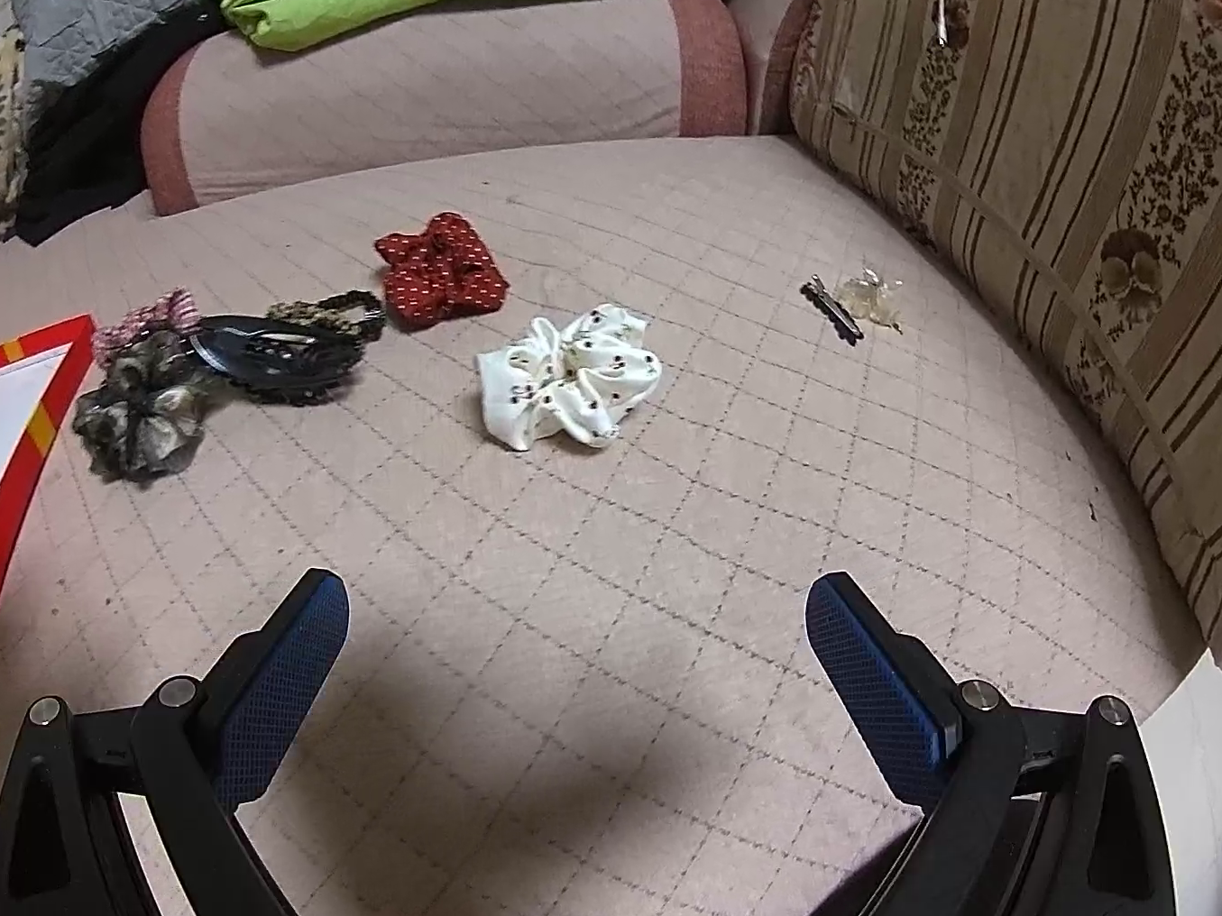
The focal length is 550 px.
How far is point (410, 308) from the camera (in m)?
0.325
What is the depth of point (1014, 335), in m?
0.331
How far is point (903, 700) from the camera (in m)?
0.066
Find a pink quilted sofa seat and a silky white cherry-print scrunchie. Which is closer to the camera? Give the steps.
Pink quilted sofa seat: pixel (474, 74), depth: about 53.8 cm
Silky white cherry-print scrunchie: pixel (574, 380), depth: about 26.8 cm
Depths: 26.8 < 53.8
Closer: silky white cherry-print scrunchie
